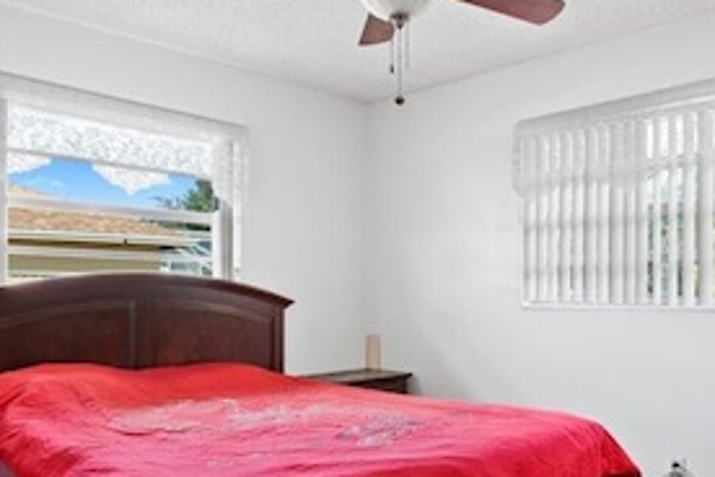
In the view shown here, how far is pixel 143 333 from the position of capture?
12.4 ft

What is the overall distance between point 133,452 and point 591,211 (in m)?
2.62

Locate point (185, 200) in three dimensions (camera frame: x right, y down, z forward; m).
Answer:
(-1.00, -0.20, 4.27)

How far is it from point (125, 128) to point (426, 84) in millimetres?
1888

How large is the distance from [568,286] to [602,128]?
882 millimetres

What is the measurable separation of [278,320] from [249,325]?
221 mm

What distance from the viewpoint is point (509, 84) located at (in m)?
4.28

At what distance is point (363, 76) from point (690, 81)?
1.98m

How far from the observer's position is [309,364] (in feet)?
15.3

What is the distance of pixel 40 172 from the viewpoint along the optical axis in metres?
3.75

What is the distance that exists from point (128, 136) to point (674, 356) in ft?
10.3

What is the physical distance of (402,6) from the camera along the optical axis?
7.38 feet

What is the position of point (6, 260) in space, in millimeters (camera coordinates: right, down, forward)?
(-1692, 124, 3585)

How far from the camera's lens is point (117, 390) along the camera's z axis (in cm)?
319

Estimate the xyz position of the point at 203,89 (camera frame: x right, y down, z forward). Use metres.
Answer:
(-0.88, -0.86, 4.29)

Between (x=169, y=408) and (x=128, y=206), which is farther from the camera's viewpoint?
(x=128, y=206)

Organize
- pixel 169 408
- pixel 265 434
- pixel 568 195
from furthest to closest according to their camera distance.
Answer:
pixel 568 195 → pixel 169 408 → pixel 265 434

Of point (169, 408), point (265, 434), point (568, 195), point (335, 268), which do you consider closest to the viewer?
point (265, 434)

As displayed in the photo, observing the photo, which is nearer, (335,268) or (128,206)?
(128,206)

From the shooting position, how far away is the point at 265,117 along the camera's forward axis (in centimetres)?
458

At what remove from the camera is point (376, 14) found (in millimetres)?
2411

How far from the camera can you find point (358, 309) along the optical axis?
5.05m

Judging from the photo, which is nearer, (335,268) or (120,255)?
(120,255)
